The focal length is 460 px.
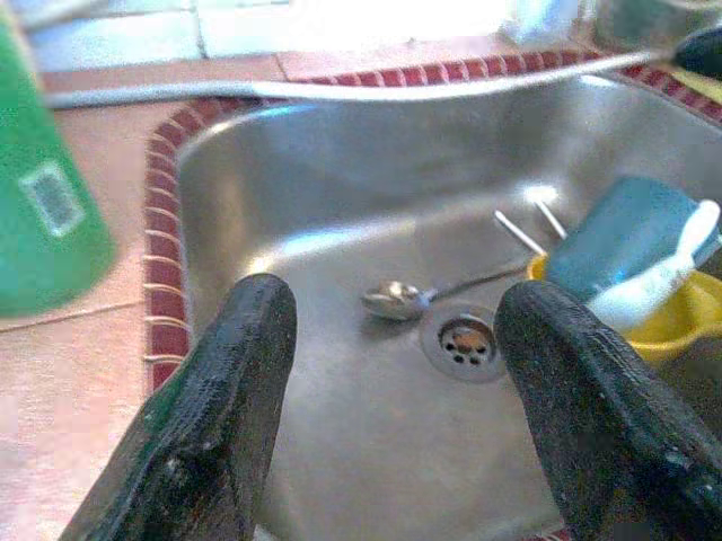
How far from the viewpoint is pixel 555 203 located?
1.559 feet

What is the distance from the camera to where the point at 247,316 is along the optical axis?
0.082 meters

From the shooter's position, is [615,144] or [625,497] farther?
[615,144]

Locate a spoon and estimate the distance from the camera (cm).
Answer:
[395, 298], 39.7 cm

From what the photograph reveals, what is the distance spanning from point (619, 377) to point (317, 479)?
0.910 ft

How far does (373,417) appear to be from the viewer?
33.9 centimetres

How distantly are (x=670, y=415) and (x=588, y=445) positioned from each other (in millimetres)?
13

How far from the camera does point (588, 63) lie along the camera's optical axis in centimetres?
40.2

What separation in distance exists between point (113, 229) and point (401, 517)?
0.243 metres

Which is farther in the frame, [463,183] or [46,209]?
[463,183]

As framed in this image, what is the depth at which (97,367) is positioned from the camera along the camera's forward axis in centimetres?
17.0

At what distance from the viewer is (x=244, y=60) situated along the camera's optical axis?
0.382 metres

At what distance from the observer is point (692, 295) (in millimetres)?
348

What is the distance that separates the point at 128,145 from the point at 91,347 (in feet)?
0.508

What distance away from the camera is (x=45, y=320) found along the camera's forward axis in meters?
0.185

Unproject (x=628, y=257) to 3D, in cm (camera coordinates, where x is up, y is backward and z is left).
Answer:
(0.7, -30.1, -17.6)

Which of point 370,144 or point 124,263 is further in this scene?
point 370,144

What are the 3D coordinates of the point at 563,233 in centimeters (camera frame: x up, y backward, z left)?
(3.4, -46.1, -20.2)
